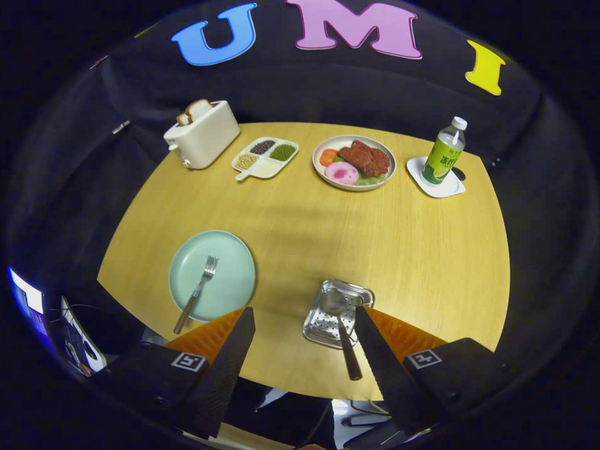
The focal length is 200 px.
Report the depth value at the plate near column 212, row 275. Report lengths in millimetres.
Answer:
368
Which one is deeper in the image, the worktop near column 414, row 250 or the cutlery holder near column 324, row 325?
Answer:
worktop
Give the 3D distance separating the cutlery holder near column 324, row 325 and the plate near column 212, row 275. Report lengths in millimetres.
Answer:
237
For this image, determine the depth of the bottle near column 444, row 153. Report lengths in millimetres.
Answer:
314
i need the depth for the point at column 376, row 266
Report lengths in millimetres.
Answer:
348
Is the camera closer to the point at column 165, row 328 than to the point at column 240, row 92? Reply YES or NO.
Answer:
YES.
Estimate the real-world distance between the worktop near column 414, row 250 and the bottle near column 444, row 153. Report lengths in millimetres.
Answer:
237
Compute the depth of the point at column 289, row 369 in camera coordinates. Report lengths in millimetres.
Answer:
269
